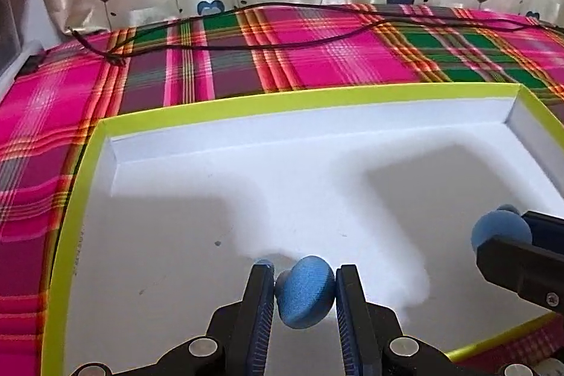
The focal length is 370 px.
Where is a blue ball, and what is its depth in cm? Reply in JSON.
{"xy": [306, 291], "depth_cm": 11.4}
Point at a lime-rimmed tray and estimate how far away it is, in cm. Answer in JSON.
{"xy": [202, 118], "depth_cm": 20.4}
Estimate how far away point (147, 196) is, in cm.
19.1
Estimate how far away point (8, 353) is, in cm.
12.1
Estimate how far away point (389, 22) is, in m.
0.382
